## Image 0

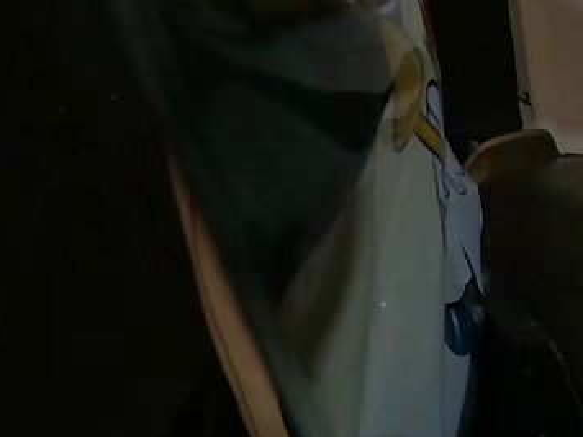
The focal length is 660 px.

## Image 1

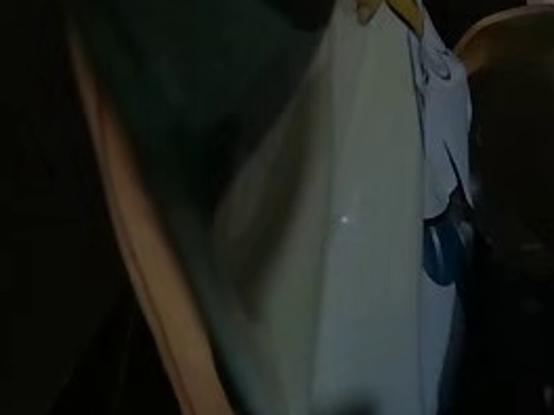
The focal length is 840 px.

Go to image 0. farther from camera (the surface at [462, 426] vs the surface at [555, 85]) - the surface at [555, 85]
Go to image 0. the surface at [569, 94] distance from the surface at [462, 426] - 48 cm
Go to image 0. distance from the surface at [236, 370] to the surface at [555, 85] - 51 cm
